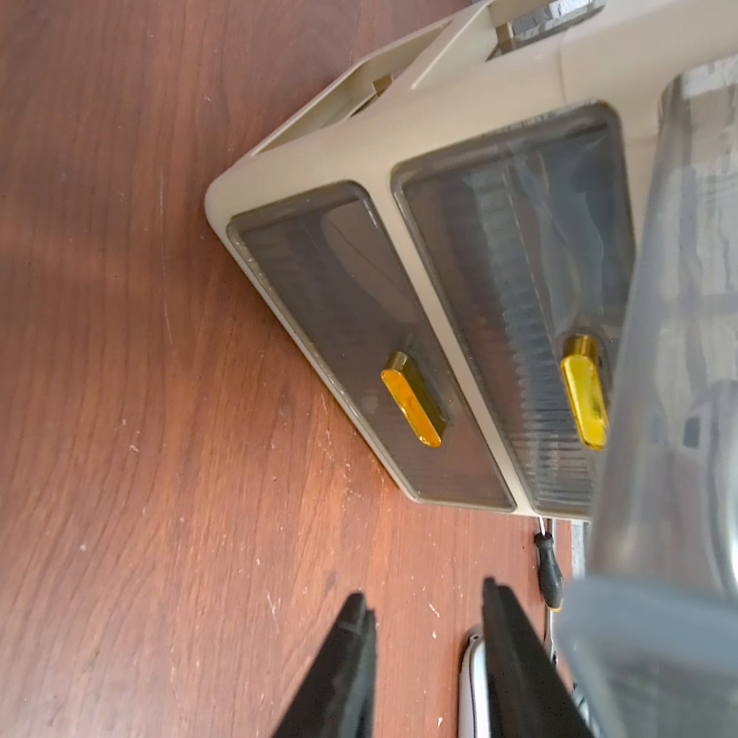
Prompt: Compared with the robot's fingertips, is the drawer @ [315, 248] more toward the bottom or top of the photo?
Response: top

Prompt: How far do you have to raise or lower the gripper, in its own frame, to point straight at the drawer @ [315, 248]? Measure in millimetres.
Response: 43 mm up

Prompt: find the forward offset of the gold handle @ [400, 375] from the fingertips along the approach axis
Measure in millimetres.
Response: 96 mm

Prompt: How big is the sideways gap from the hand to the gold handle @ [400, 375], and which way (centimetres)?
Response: 1.3 cm left

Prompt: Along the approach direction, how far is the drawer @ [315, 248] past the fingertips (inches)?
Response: 3.7 in

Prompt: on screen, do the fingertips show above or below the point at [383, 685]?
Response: above

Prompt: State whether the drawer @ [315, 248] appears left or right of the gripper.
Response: left

